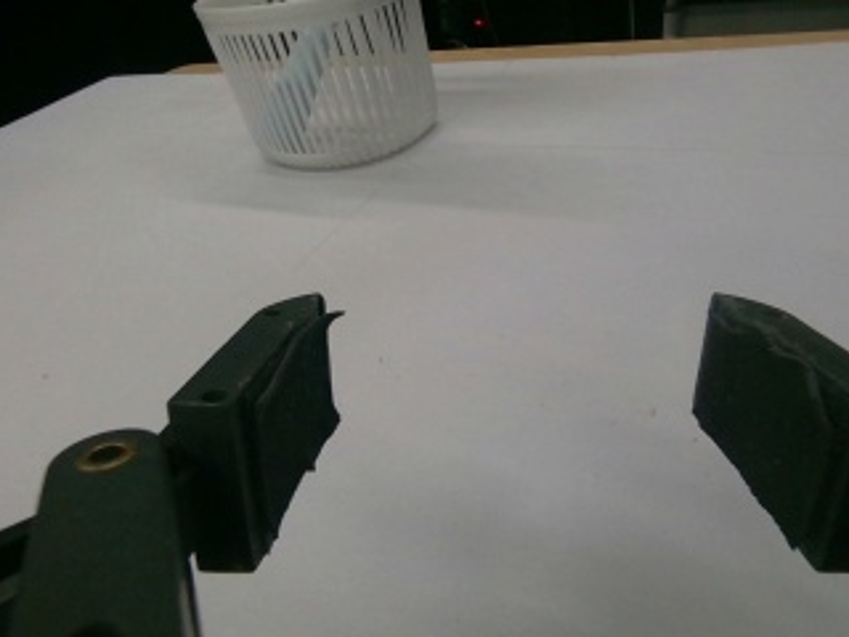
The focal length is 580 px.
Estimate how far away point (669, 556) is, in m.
0.140
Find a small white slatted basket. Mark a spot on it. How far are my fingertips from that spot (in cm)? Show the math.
Where the fingertips would meet: at (514, 351), depth ≈ 11.2 cm
Small white slatted basket: at (322, 59), depth ≈ 30.1 cm
Ahead = object depth − fingertip depth = 30.1 − 11.2 = 18.9 cm
Right of the fingertips ≈ -8.5 cm
Down from the fingertips ≈ -14.2 cm
Straight-line distance = √(ahead² + right² + down²) = √(18.9² + (-8.5)² + (-14.2)²) = 25.1 cm
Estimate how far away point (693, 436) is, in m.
0.164
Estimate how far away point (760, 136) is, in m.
0.288
